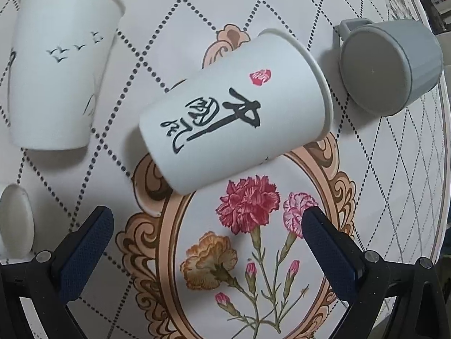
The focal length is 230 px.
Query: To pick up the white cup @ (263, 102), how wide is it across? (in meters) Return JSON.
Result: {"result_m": 0.054}
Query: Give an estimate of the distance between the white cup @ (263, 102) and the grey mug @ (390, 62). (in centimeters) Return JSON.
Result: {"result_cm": 12.0}
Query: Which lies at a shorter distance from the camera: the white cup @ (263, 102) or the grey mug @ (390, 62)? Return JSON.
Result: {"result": "white cup"}
